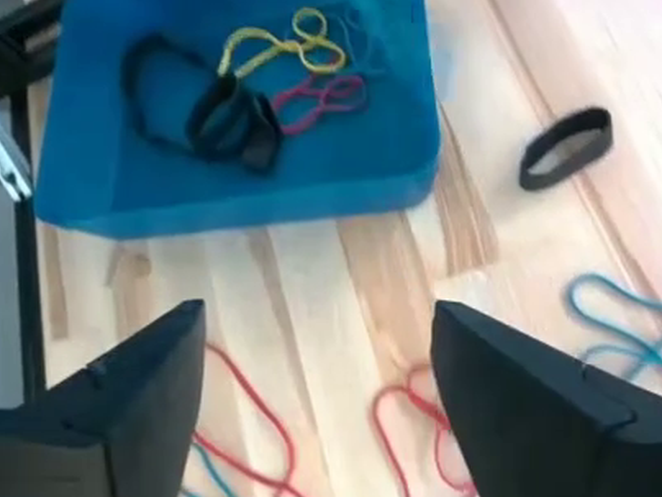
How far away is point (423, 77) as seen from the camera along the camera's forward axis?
30.6cm

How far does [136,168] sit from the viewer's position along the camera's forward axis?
0.391 metres

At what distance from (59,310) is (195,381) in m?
0.334

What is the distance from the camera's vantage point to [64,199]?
34.2 centimetres

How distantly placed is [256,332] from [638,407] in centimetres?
28.1

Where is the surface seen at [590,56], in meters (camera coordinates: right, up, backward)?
(0.154, 0.115, -0.330)

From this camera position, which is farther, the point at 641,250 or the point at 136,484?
the point at 641,250

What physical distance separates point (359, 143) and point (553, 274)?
0.140 m

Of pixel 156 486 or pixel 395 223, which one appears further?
pixel 395 223

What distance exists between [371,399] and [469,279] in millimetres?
88

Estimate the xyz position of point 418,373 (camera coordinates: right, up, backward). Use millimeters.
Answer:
(48, -69, -305)

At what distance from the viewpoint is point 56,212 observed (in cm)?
33.1

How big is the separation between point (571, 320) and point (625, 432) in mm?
249

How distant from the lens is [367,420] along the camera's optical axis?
30.4 centimetres

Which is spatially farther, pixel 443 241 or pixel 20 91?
pixel 20 91

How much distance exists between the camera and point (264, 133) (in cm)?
35.5

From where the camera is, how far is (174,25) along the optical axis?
1.321 feet

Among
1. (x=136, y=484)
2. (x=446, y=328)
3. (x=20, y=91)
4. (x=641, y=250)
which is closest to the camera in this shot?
(x=136, y=484)

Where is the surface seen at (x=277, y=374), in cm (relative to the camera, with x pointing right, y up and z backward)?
(-3.3, -7.6, -32.4)

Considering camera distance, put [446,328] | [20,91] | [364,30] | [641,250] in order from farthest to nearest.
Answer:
[20,91]
[364,30]
[641,250]
[446,328]

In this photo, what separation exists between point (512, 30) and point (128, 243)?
0.297 meters

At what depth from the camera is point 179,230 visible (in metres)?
0.352

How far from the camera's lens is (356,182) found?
27.6 centimetres
